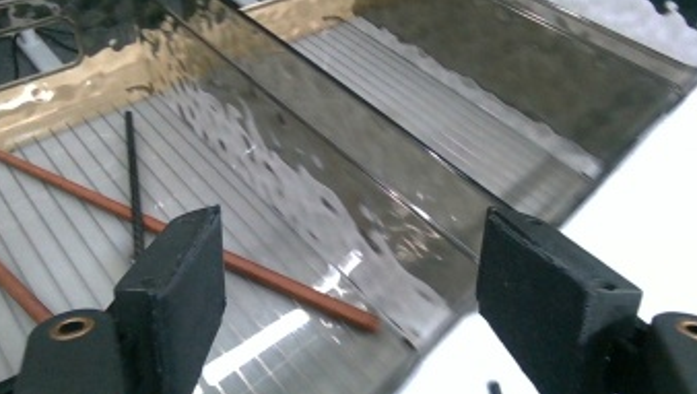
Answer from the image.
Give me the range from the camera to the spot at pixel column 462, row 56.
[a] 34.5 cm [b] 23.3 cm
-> a
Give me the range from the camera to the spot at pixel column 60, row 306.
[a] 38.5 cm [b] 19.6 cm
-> b
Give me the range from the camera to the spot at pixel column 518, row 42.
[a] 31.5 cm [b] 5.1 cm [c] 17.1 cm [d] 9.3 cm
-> a
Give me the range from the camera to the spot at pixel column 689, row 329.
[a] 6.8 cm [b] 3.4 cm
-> a
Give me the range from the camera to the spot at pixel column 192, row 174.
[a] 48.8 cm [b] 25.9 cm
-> b
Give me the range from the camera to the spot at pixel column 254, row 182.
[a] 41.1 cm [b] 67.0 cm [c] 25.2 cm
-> c
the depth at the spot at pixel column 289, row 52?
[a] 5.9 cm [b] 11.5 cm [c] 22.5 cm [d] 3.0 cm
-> c
